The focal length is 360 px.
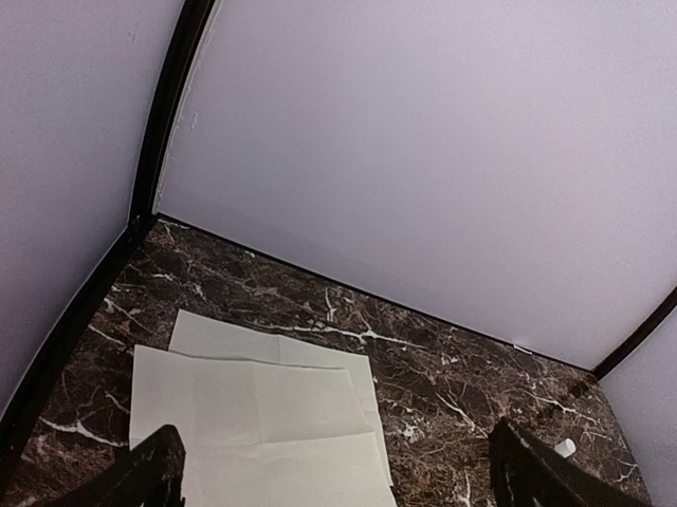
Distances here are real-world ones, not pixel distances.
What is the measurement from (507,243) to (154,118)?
0.59 meters

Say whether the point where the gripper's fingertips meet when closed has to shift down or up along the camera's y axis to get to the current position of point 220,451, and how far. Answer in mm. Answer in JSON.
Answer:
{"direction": "down", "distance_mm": 129}

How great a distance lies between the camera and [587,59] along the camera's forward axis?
1.302ft

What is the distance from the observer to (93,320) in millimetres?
330

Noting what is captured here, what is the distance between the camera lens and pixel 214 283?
18.17 inches

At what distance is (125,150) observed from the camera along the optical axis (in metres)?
0.39

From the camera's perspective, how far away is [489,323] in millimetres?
695

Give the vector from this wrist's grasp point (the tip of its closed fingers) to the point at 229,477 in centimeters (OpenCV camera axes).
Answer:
(-9.4, 14.8, 18.6)

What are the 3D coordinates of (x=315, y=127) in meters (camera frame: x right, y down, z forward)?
(-0.019, -0.174, 0.473)

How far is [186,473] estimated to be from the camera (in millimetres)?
263

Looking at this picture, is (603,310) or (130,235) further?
(603,310)

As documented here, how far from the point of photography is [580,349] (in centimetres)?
77.2

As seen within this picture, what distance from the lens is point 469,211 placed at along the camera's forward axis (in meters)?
0.55

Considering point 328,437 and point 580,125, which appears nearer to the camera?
point 328,437

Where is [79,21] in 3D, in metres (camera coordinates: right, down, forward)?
(-0.180, -0.168, 0.180)

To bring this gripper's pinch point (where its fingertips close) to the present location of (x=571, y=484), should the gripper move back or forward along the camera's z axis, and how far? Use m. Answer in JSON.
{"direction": "back", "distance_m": 0.039}

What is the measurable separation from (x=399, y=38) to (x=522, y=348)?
69.4cm

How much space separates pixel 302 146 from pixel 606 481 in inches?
32.61

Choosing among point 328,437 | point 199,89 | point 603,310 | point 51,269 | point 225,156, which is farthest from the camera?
point 603,310

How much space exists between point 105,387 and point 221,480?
14.0cm

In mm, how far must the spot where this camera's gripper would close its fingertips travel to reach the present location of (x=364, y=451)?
315

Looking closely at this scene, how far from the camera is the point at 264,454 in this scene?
0.31 meters

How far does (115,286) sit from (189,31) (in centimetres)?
32.8

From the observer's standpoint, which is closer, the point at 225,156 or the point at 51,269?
the point at 51,269

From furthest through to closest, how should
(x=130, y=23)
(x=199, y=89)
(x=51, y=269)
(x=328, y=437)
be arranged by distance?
(x=199, y=89)
(x=328, y=437)
(x=51, y=269)
(x=130, y=23)

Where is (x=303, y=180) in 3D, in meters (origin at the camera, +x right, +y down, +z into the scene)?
(-0.038, -0.108, 0.516)

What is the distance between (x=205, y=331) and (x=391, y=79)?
393mm
